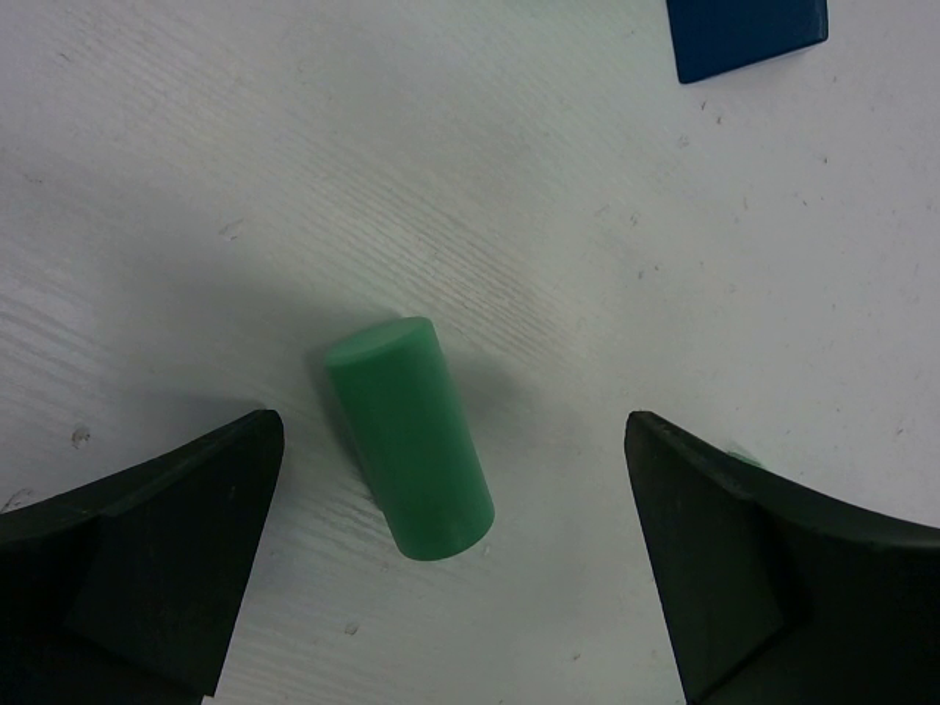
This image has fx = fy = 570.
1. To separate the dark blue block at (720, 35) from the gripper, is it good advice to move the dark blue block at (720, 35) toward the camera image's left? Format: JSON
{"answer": "no"}
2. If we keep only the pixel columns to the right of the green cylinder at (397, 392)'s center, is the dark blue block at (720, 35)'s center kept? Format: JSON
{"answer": "yes"}
